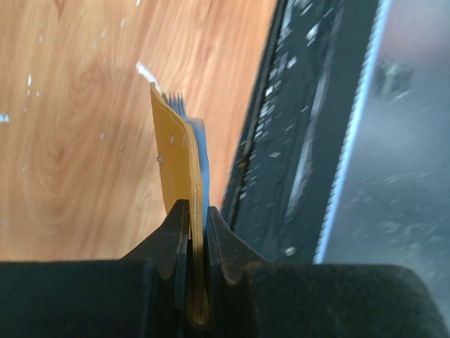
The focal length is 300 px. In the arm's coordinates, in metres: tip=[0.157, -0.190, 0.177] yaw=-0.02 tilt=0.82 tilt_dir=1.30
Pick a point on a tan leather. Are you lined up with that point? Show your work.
Tan leather: at (175, 136)
Going straight down, the gripper lands at: (160, 175)
Error right in the picture ≈ -0.013 m, after correcting for the viewing angle (in raw pixels, the point is right of the landing spot)
Error up in the picture ≈ 0.036 m
Picture right, in the arm's axes = (cos(yaw), sin(yaw)) = (cos(-0.02), sin(-0.02)) = (1.000, -0.020)
Picture up, in the arm's axes = (-sin(yaw), cos(yaw)) = (0.020, 1.000)
Move = error right × picture right + error up × picture up = -0.013 × (1.000, -0.020) + 0.036 × (0.020, 1.000) = (-0.012, 0.036) m
Target = tip + move = (0.157, -0.190) + (-0.012, 0.036) = (0.145, -0.154) m
Distance to move = √((-0.012)² + 0.036²) = 0.038 m
Lined up (within 0.02 m)? 0.038 ≥ 0.02, so no
